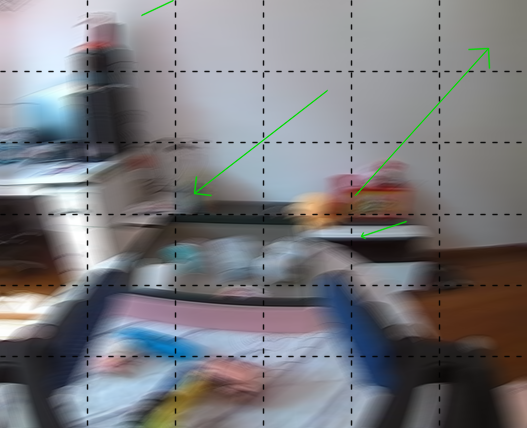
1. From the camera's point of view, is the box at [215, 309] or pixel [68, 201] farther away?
pixel [68, 201]
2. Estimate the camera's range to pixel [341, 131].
~142.5 centimeters
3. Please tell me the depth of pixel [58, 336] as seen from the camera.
~6.1 centimeters
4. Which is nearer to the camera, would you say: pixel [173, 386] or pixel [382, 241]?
pixel [173, 386]
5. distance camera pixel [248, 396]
~24.7 centimeters
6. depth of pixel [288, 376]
~28.1 centimeters
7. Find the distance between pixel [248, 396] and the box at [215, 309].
~12.1 centimeters
